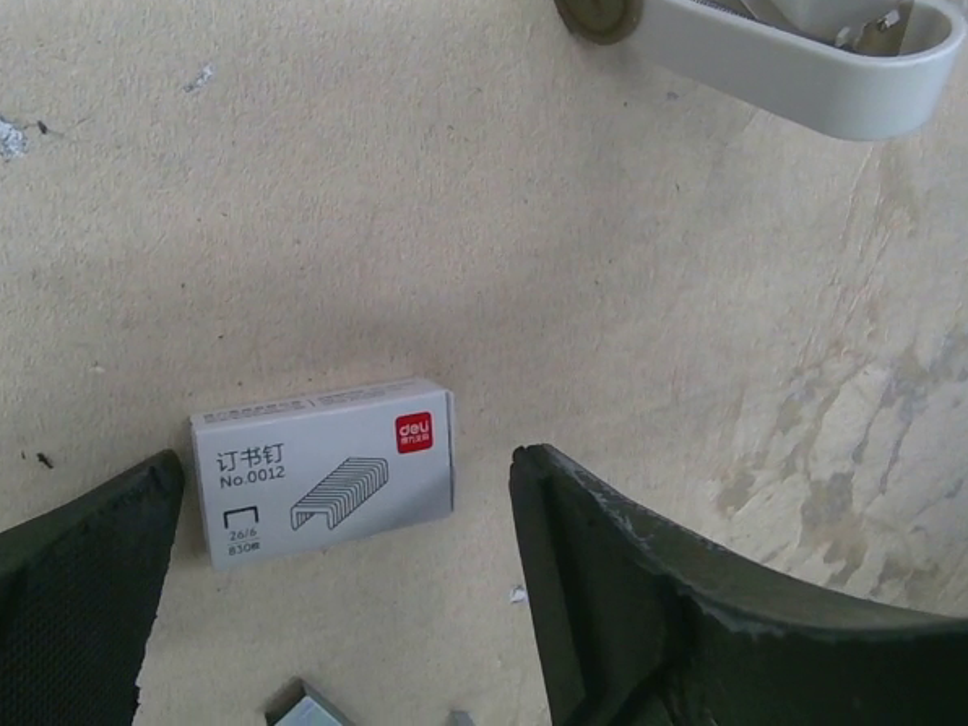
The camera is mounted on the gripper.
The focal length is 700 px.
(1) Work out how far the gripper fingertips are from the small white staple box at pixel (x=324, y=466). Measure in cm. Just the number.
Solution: 0.7
